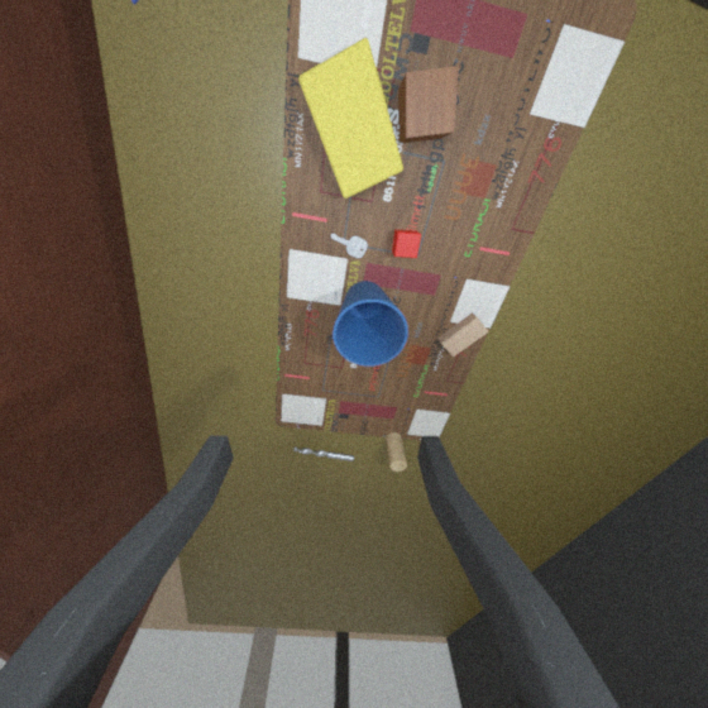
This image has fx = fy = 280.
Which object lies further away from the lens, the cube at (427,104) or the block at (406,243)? The block sits farther back.
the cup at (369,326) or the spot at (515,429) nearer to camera The cup at (369,326) is the nearer one.
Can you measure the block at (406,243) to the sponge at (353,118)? Looks like 14.0 centimetres.
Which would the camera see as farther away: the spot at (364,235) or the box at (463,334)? Farther: the box at (463,334)
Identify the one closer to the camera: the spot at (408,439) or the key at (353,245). the key at (353,245)
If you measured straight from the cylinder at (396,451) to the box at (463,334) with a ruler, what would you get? Around 25.9 centimetres, point to point.
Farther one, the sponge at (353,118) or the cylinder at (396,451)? The cylinder, it's more distant.
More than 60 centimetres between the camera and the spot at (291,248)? Nope
